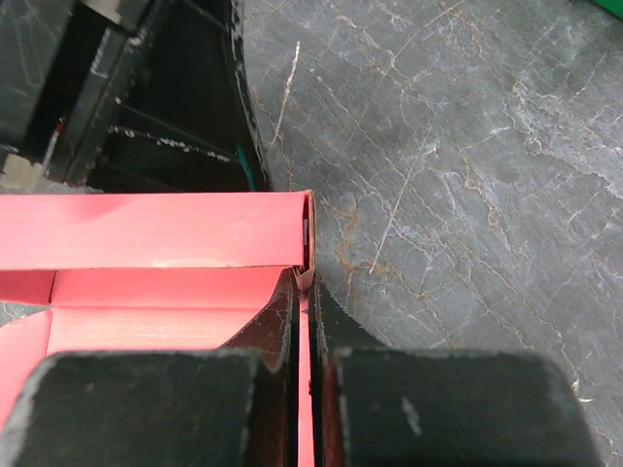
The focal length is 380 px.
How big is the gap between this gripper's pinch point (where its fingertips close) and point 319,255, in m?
0.053

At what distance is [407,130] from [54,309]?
0.667 ft

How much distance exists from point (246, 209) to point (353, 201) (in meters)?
0.107

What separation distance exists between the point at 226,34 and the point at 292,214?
5.4cm

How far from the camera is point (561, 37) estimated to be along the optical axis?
22.9cm

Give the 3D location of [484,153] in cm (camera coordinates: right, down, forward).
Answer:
(9.9, -4.6, 21.4)

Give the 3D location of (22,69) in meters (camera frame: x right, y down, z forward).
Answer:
(-0.062, -0.036, 0.082)

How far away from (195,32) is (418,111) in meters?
0.148

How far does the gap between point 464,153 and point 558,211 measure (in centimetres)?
6.0

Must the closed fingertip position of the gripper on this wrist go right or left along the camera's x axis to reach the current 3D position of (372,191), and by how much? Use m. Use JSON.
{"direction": "right", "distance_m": 0.037}

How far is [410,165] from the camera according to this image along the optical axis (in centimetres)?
21.2

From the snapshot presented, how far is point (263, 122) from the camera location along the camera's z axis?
217 mm

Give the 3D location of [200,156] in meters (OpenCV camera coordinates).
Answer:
(-0.039, -0.027, 0.134)

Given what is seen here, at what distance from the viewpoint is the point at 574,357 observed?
0.629 feet

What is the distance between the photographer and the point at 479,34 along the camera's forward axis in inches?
9.04

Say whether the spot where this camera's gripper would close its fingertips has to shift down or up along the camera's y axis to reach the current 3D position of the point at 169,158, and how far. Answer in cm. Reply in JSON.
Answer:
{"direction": "up", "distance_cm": 4.4}

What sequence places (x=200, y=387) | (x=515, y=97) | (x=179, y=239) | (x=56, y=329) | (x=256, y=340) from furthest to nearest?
(x=515, y=97) > (x=56, y=329) > (x=179, y=239) > (x=256, y=340) > (x=200, y=387)

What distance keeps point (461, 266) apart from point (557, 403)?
18.0cm

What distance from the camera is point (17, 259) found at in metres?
0.103

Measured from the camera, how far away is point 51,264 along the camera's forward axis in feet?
0.336

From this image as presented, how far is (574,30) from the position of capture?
9.07 inches

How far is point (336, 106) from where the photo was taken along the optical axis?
0.720 ft

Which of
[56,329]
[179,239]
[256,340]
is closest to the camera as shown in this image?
[256,340]

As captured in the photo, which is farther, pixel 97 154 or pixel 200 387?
pixel 97 154

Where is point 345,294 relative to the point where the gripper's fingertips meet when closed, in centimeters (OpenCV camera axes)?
(2.1, 1.3, 4.8)

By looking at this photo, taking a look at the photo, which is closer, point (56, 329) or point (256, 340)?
point (256, 340)

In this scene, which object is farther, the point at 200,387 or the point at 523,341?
the point at 523,341
